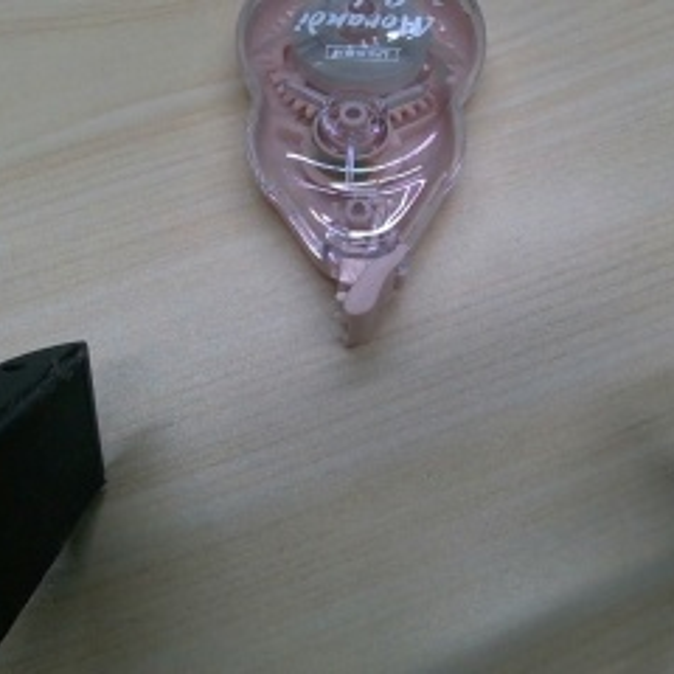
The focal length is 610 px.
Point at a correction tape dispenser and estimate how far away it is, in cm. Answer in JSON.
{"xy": [363, 65], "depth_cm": 12.1}
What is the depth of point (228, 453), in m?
0.100
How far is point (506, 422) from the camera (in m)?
0.102
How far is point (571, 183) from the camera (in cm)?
12.4
